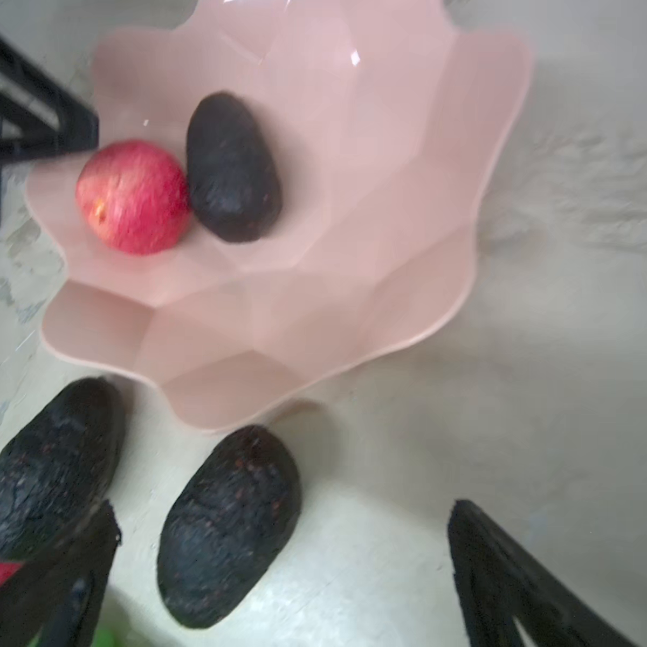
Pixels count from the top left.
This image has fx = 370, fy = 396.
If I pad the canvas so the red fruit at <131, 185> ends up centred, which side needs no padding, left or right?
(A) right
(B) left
(A) right
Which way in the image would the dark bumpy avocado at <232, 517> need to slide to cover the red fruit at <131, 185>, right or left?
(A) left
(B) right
(A) left
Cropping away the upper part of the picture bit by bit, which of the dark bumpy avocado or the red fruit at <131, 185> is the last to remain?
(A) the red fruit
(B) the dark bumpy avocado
(B) the dark bumpy avocado
